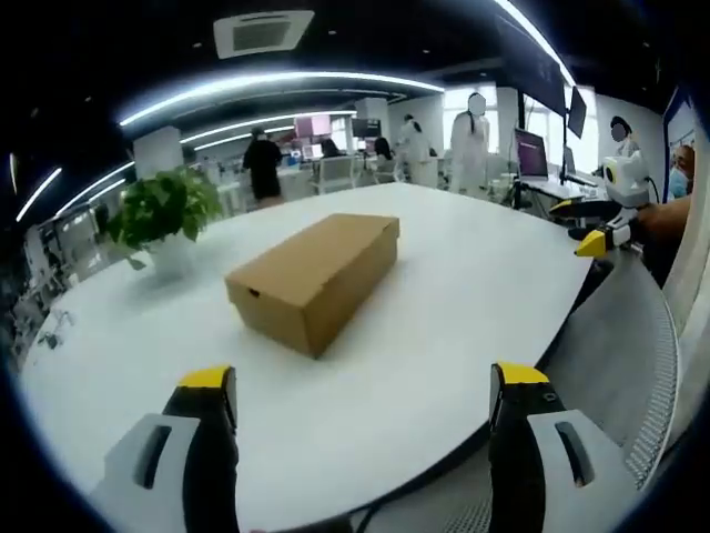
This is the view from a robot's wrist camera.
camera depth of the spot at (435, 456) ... 15.4 centimeters
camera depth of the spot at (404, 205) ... 87.4 centimeters
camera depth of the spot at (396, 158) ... 324.3 centimeters
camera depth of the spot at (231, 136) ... 461.7 centimeters
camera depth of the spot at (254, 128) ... 236.8 centimeters
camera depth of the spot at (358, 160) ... 376.9 centimeters
